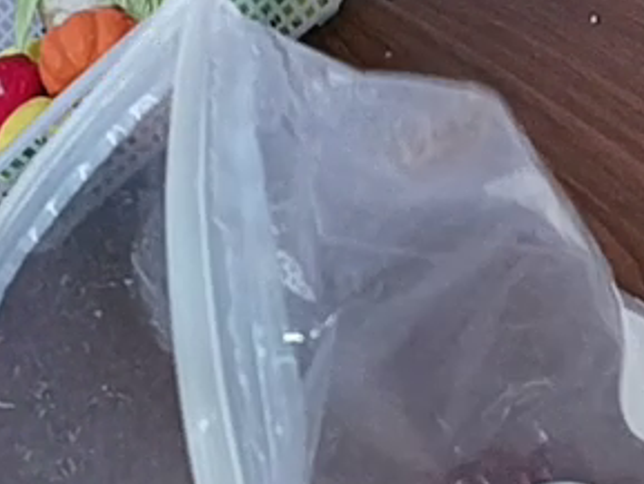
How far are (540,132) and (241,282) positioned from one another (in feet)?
1.036

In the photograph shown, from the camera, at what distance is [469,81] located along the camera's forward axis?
401 mm

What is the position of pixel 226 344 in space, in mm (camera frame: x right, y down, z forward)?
(-9, 10, 73)

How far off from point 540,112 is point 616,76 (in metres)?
0.044

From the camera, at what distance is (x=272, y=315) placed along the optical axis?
0.080 metres

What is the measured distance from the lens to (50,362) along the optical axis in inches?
5.28

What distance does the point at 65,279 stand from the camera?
131 millimetres

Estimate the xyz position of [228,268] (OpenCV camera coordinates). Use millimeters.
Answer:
(-10, 3, 78)

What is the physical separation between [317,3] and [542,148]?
0.183 meters

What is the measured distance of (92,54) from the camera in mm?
470

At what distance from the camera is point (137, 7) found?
0.493 m

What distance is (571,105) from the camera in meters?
0.363

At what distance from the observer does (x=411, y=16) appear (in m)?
0.447

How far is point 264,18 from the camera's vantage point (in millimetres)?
444

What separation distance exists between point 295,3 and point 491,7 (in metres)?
0.119

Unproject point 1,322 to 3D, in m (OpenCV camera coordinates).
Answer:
(-0.058, 0.014, 0.128)
